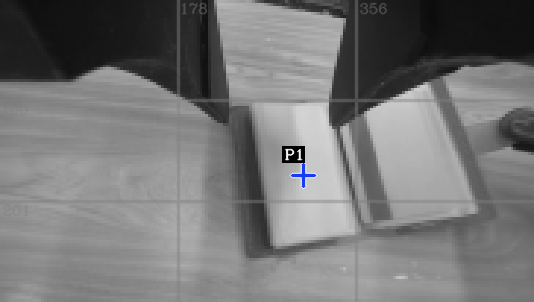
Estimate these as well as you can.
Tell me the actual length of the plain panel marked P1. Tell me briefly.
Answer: Around 0.092m long.
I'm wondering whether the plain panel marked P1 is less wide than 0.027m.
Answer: no
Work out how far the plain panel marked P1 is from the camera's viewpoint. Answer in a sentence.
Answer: The camera is 0.171m from the plain panel marked P1.
